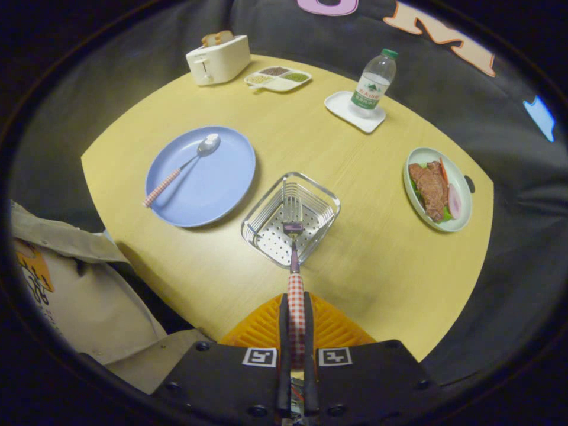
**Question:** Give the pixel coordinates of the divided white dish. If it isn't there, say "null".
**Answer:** (288,86)

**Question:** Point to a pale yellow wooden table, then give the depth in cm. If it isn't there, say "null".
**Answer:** (378,260), 28 cm

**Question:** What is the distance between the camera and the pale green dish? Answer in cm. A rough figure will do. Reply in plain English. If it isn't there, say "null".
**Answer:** It's 30 cm away.

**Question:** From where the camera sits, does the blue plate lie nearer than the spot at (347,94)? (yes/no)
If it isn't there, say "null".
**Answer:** yes

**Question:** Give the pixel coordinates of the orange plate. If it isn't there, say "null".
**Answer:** null

